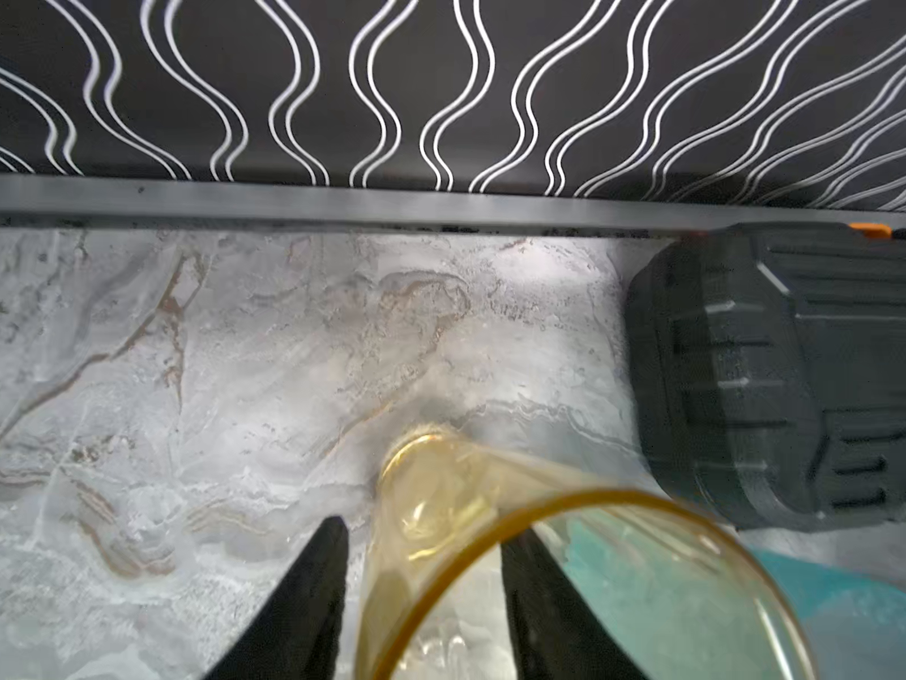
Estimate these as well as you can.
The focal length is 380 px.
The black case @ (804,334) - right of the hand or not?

yes

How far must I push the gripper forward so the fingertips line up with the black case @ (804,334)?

approx. 9.4 cm

